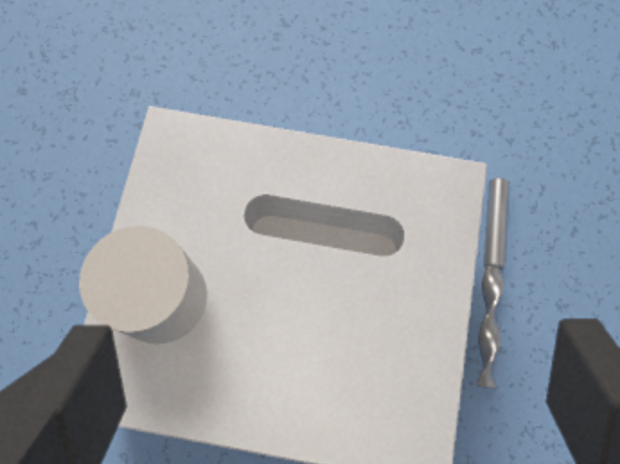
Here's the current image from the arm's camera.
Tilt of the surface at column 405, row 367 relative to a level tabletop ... 0 deg
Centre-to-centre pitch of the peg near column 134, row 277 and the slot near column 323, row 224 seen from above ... 48 mm
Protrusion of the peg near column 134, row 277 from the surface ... 24 mm
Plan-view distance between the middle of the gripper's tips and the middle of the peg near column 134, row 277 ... 50 mm
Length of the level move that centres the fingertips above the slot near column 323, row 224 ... 43 mm
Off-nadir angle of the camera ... 17 deg
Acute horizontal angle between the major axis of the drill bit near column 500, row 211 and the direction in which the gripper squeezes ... 82 deg
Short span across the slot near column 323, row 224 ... 12 mm
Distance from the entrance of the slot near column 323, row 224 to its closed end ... 19 mm
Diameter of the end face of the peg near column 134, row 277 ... 25 mm
